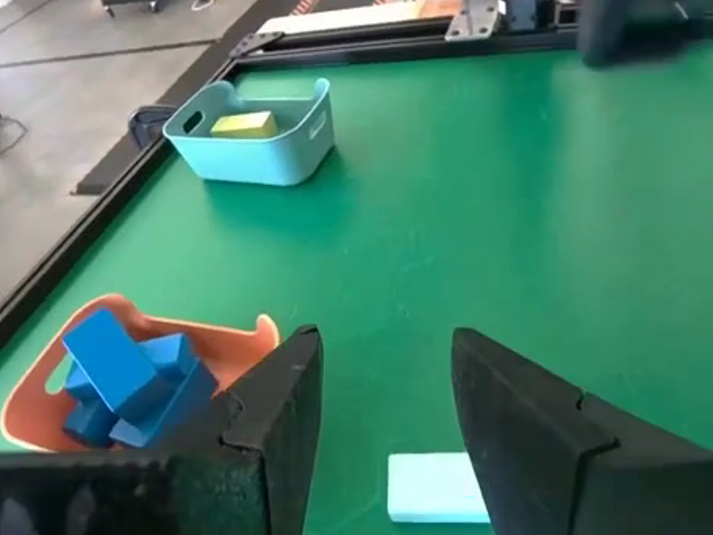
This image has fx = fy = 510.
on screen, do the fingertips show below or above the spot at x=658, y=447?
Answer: The fingertips appear above the spot at x=658, y=447 in the image.
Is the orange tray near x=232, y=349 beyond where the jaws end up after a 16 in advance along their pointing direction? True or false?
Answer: false
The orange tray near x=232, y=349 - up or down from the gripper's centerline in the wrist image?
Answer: Down.
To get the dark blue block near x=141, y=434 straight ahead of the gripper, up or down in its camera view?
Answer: I'd say down.
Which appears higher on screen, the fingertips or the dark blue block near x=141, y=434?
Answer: The fingertips are higher in the picture.
